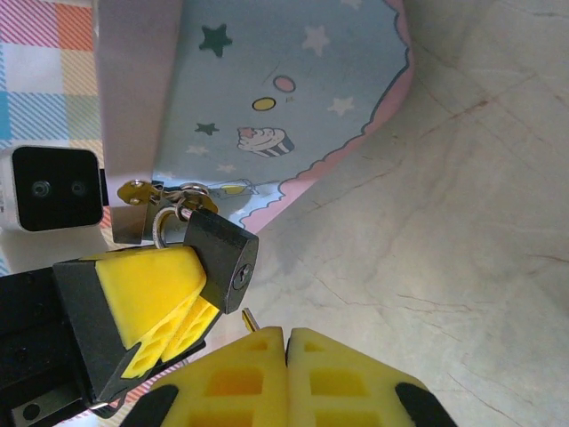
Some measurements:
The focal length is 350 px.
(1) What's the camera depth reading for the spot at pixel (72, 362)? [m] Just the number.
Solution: 0.155
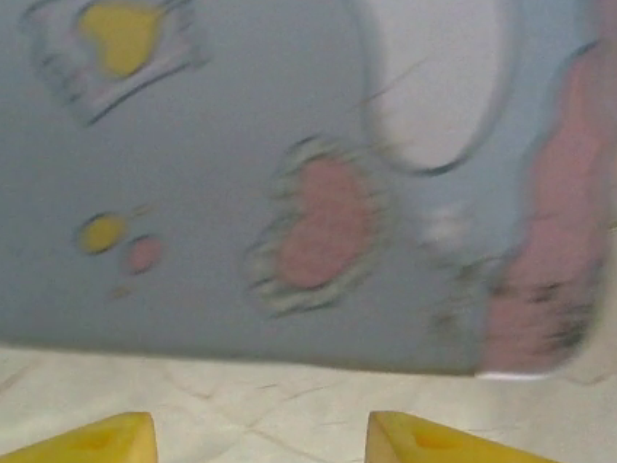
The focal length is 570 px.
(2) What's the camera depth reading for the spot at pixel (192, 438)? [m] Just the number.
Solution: 0.136
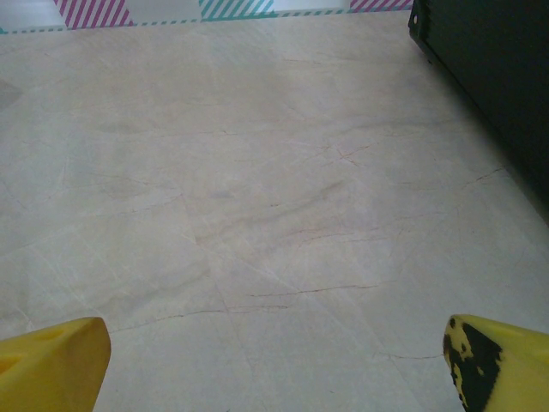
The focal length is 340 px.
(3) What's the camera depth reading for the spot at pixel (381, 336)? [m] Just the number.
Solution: 0.152
